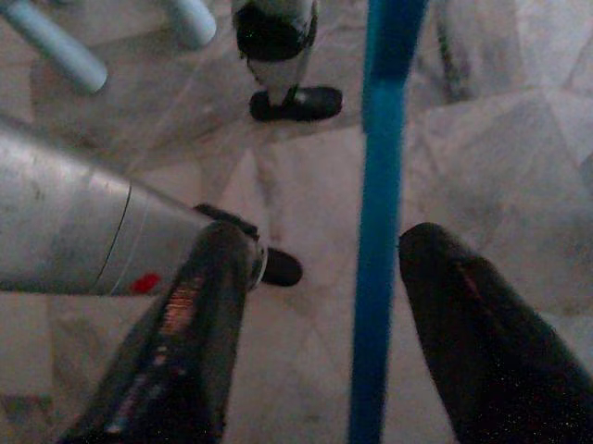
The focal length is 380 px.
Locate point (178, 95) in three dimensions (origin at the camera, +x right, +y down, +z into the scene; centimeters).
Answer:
(-25.5, -26.3, 80.7)

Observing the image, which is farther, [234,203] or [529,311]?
[234,203]

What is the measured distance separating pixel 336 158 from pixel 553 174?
1.278 ft

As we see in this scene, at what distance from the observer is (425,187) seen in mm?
687

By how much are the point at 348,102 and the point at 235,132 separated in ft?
0.757

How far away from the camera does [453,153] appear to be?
688mm

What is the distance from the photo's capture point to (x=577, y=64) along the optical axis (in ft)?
2.257

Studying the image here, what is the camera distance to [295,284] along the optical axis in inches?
27.54

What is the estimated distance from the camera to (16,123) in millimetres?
172

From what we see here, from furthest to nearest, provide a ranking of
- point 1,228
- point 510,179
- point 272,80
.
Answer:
point 510,179 → point 272,80 → point 1,228

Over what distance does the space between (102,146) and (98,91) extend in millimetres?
138

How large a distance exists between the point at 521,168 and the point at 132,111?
2.619ft

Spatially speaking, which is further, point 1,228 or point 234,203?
point 234,203

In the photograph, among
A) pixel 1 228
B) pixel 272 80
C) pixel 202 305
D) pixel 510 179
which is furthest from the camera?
pixel 510 179

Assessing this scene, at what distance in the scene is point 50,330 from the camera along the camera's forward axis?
805 mm

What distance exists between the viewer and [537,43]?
0.700 m

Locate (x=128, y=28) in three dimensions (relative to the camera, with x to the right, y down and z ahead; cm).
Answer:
(-38.6, -43.4, 85.6)

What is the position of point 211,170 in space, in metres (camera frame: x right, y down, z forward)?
(-0.171, -0.094, 0.757)

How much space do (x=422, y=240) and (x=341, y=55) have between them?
2.371ft

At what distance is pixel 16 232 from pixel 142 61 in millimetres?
800

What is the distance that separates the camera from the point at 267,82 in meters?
0.527

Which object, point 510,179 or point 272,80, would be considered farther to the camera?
point 510,179

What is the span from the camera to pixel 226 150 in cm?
75.5
